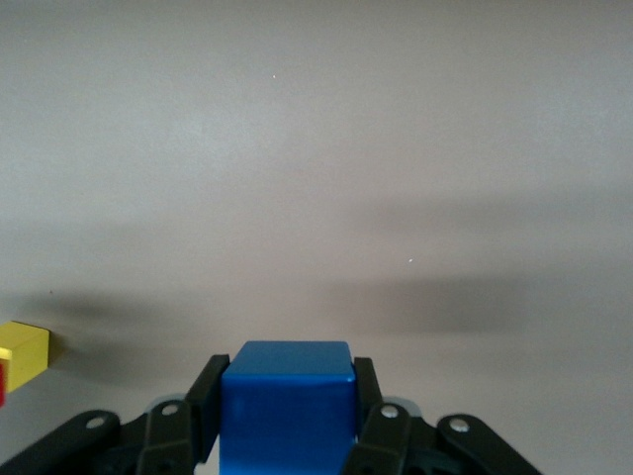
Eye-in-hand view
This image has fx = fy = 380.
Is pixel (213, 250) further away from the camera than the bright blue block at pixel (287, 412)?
yes

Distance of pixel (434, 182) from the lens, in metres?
It's roughly 0.348 m from the lens.

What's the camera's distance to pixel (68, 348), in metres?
It's 0.427 m away.

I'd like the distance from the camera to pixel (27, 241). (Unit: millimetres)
About 406 mm.

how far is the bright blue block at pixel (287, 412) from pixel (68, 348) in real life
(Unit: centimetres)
Estimated: 40.6 cm.

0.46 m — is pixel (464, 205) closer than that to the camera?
yes

